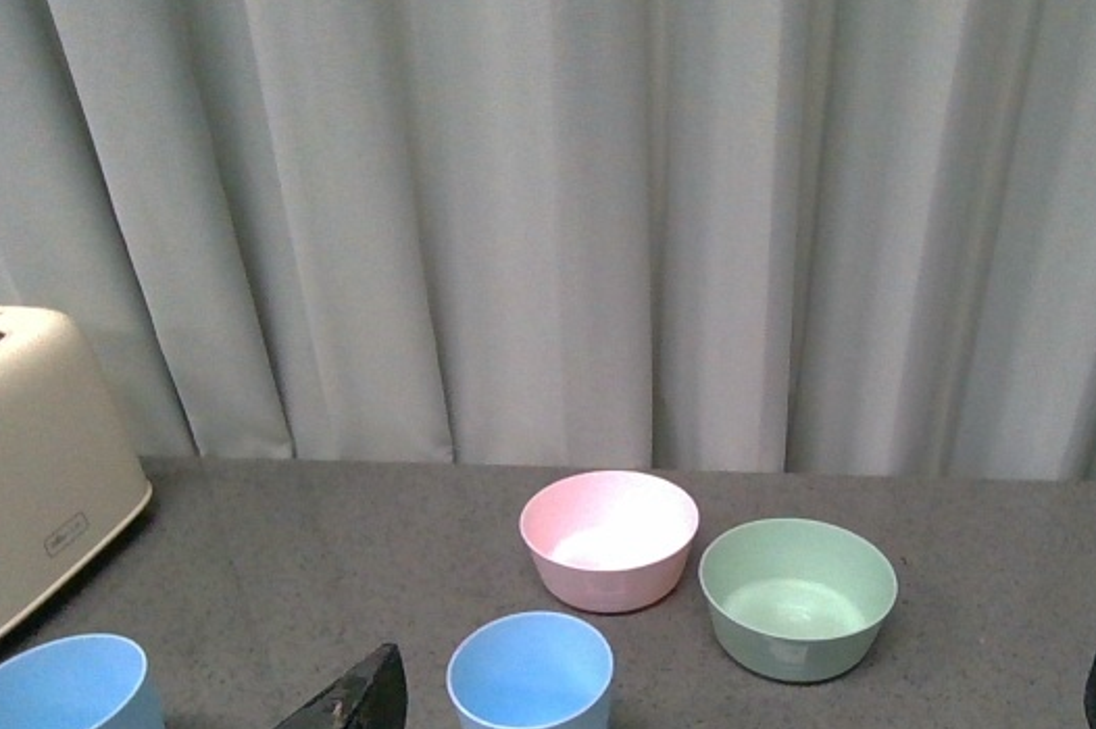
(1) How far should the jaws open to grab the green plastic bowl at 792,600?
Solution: about 11.4 centimetres
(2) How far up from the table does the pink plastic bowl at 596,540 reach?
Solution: about 4.7 centimetres
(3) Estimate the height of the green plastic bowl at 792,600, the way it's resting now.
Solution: about 4.7 centimetres
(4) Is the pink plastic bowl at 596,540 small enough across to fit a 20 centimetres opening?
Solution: yes
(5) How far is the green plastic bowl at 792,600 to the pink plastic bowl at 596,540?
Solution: about 15.0 centimetres
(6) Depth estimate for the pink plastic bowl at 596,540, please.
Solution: about 60.6 centimetres
